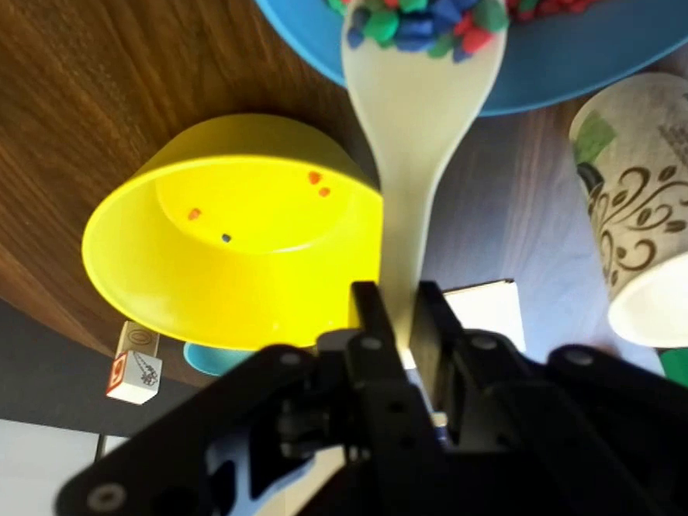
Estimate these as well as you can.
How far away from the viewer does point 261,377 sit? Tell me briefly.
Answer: Measured from the camera, point 261,377 is 11.2 cm away.
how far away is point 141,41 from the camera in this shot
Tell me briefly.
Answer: Measured from the camera, point 141,41 is 26.1 cm away.
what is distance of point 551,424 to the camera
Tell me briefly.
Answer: Along the camera's viewing axis, point 551,424 is 9.7 cm out.
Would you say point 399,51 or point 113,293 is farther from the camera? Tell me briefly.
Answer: As for point 399,51 and point 113,293, the farther away is point 113,293.
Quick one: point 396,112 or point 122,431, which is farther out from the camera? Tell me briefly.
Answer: Of point 122,431 and point 396,112, the more remote from the camera is point 122,431.
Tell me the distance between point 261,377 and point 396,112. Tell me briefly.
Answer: Taking depth into account, point 261,377 and point 396,112 are 7.6 cm apart.
